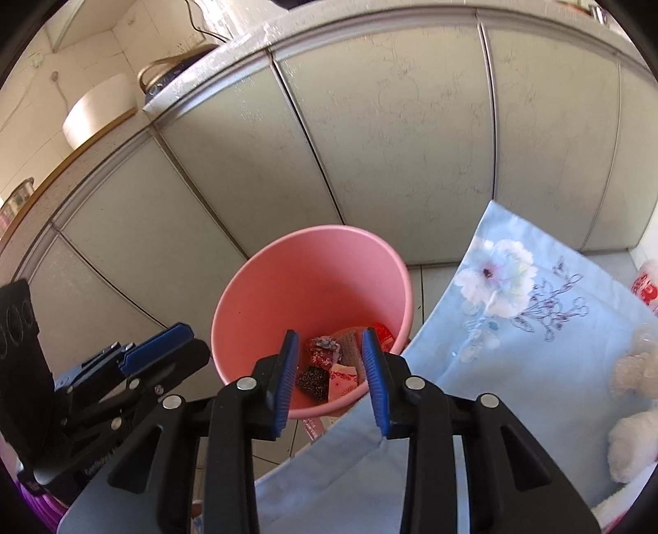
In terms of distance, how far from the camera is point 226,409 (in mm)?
63

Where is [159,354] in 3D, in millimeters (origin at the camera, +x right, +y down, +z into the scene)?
(-113, 56, 134)

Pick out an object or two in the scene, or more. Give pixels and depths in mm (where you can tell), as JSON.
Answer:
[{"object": "trash", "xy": [329, 362]}, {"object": "blue floral cloth", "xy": [514, 312], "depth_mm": 174}]

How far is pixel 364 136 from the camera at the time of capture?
18.21 inches

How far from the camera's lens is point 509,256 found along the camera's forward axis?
199 millimetres

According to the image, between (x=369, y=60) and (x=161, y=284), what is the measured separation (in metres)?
0.663

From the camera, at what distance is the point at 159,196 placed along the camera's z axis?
20.50 inches

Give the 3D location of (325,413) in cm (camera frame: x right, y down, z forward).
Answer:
(-0.3, 11.1, 17.6)

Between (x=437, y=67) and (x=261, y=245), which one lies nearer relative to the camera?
(x=437, y=67)

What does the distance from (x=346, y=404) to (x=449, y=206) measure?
21.18 inches

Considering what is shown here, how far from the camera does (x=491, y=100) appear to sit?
0.328 metres

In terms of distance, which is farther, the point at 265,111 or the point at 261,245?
the point at 261,245

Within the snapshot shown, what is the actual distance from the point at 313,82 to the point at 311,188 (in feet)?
0.862

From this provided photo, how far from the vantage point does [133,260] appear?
45.0cm

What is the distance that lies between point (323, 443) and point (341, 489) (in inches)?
1.63

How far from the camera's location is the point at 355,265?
1.077ft

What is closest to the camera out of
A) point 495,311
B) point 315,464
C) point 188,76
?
point 315,464

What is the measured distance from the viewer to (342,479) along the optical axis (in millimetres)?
139
